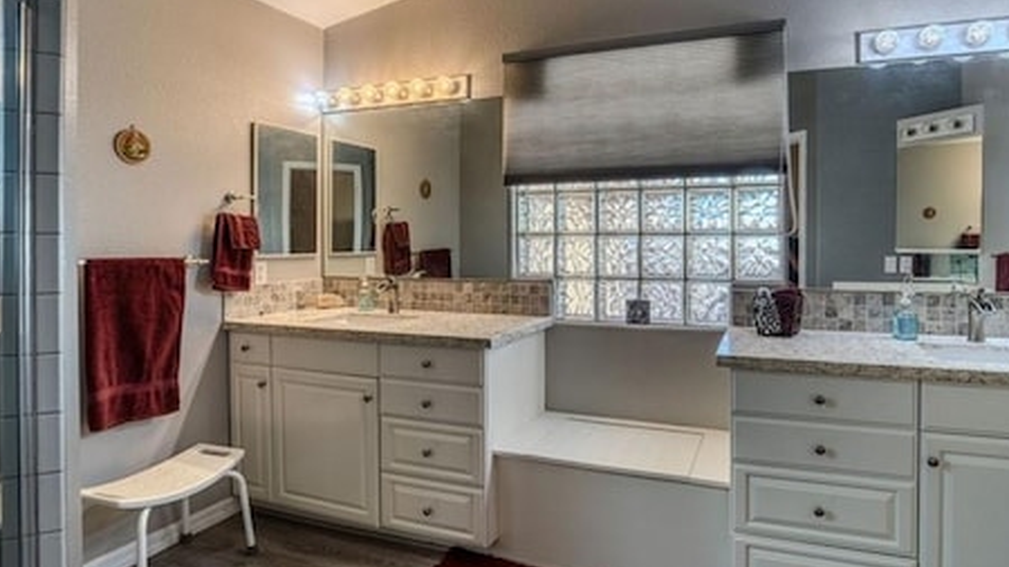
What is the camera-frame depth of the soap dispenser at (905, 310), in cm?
215.5
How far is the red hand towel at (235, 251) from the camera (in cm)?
256.1
